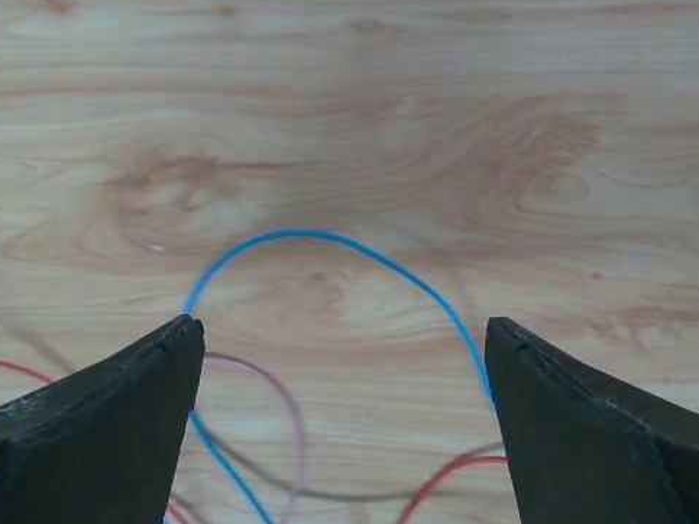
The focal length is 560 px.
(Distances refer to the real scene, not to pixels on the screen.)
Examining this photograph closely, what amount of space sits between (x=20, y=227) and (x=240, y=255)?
0.072m

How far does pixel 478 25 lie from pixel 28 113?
146 mm

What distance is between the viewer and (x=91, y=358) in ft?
0.601

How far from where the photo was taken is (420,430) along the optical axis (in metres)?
0.184

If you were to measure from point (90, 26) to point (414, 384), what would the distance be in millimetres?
154

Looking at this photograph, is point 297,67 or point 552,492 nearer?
point 552,492

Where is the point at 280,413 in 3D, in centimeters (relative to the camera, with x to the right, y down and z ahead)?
(-2.3, 4.9, 18.4)

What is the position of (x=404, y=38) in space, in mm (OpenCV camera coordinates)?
(17, -70, 176)

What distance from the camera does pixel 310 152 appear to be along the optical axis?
17.9 cm

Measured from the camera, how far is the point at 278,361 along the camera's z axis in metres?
0.183

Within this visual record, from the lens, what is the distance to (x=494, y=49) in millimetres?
176

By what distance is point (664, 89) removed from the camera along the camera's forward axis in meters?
0.177

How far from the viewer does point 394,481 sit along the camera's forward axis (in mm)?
185

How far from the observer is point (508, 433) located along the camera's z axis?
0.432 ft

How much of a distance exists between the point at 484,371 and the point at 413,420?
2.8 centimetres

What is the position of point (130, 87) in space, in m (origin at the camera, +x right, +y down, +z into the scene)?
(-0.070, -0.056, 0.177)

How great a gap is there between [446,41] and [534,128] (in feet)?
0.128

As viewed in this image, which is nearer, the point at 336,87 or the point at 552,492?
the point at 552,492

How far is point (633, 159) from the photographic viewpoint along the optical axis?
0.178m

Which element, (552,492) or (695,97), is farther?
(695,97)

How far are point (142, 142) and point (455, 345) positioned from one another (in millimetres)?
120
